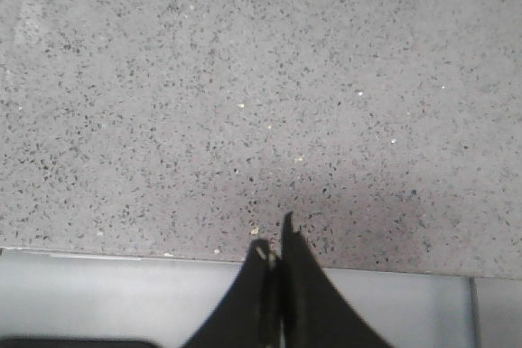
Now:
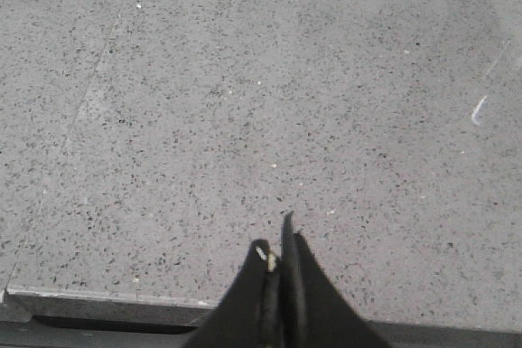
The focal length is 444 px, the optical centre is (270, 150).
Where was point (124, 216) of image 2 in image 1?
[81, 164]
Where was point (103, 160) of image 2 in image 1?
[51, 98]
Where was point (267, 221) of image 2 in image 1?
[233, 169]
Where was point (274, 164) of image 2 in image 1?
[241, 104]
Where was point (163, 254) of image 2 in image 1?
[127, 206]
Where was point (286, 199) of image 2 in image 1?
[254, 144]
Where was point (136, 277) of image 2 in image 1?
[100, 231]
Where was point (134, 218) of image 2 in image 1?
[92, 167]
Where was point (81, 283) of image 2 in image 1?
[45, 237]
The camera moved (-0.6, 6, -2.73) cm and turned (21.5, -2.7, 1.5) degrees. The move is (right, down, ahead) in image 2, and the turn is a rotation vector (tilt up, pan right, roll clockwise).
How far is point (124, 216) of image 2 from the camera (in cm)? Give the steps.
Match in image 1: (81, 164)
Lens distortion: small
Without the rotation = (81, 164) rotated by (-21.5, 2.7, -1.5) degrees = (93, 344)
Parallax in y = 344 - 216 = 128 px
Pixels from centre = 344 - 150 = 194 px
Depth = (focal length × move down - pixels from centre × move ahead) / parallax = (444 × 6 - 194 × (-2.73)) / 128 = (2664 - (-529.62)) / 128 = 3193.62 / 128 = 25.0 cm
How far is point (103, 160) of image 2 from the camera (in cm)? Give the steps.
Match in image 1: (51, 98)
Lens distortion: small
Without the rotation = (51, 98) rotated by (-21.5, 2.7, -1.5) degrees = (72, 272)
Parallax in y = 272 - 160 = 112 px
Pixels from centre = 272 - 150 = 122 px
Depth = (focal length × move down - pixels from centre × move ahead) / parallax = (444 × 6 - 122 × (-2.73)) / 112 = (2664 - (-333.06)) / 112 = 2997.06 / 112 = 26.8 cm
